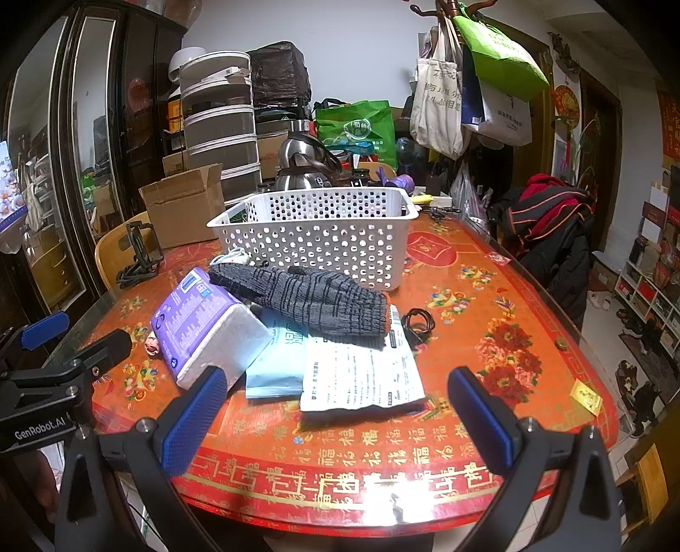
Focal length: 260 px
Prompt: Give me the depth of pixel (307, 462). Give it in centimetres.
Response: 18.9 centimetres

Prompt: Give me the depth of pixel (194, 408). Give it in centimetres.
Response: 7.7 centimetres

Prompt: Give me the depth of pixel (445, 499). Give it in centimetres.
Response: 14.6 centimetres

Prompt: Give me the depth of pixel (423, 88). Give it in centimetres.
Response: 70.9 centimetres

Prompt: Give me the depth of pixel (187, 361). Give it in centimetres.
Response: 19.7 centimetres

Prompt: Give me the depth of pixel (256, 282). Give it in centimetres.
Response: 25.5 centimetres

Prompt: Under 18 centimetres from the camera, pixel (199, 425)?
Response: yes

